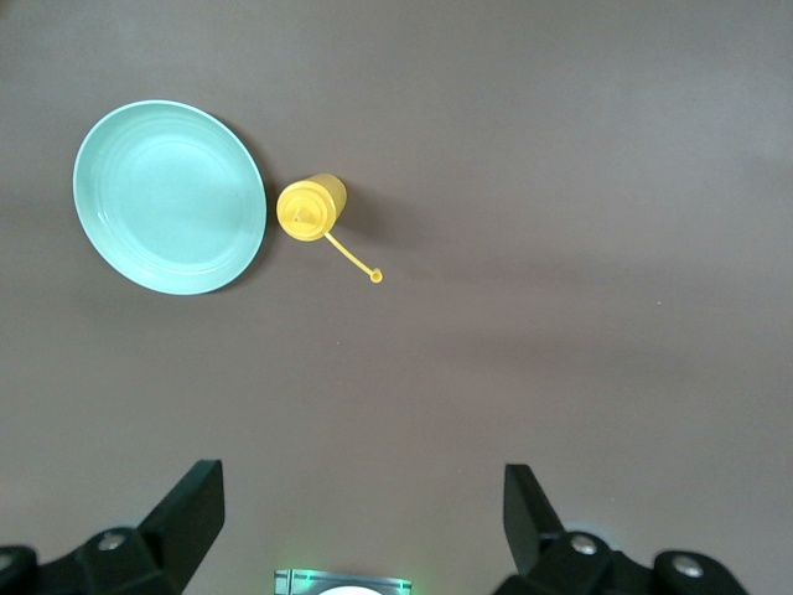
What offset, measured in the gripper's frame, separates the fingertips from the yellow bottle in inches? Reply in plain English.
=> To get to the yellow bottle: 2.2in left, 4.3in up and 8.9in forward.
